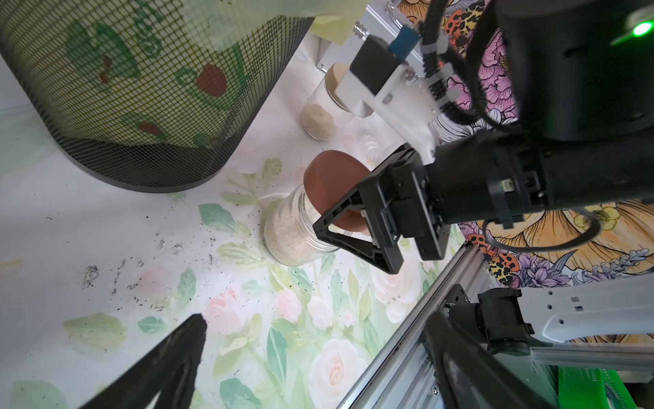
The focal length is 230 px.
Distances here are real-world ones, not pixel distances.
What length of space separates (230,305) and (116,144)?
19.0 centimetres

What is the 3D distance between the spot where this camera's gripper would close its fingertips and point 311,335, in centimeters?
23.0

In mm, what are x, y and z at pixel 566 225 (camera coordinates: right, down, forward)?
(578, 61, 536)

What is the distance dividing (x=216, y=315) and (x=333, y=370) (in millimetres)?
163

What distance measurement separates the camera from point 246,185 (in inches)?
12.74

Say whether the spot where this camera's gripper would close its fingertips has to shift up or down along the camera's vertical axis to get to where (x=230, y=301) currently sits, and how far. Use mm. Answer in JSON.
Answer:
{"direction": "down", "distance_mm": 59}

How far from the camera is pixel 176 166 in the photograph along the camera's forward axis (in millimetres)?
251

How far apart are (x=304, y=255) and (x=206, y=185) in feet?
0.496

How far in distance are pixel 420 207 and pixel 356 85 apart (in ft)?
0.323

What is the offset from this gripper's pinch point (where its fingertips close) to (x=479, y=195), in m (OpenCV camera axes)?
(0.104, -0.052, 0.055)

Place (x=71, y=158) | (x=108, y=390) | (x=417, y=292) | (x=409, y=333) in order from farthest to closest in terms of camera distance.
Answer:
(x=417, y=292), (x=409, y=333), (x=71, y=158), (x=108, y=390)

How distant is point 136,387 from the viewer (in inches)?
2.47

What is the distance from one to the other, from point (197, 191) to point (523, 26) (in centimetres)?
30.8

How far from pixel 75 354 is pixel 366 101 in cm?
29.7

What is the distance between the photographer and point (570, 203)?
0.132m

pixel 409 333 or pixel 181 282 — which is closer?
pixel 181 282

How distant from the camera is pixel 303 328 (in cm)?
29.2

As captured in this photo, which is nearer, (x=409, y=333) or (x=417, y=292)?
(x=409, y=333)

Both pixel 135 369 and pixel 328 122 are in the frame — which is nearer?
pixel 135 369

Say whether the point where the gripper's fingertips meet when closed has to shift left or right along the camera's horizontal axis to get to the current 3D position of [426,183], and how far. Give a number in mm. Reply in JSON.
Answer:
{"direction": "right", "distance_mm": 74}

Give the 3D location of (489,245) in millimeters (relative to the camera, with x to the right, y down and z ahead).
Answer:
(476, 123, 641)

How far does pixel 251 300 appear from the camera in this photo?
10.64 inches

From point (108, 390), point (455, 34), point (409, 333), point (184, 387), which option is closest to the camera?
point (108, 390)

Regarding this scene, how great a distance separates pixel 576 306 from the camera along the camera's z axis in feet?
1.011

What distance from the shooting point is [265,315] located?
27.3 cm

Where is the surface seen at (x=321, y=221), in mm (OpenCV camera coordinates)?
(1, 19, 206)

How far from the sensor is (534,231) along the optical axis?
58.0cm
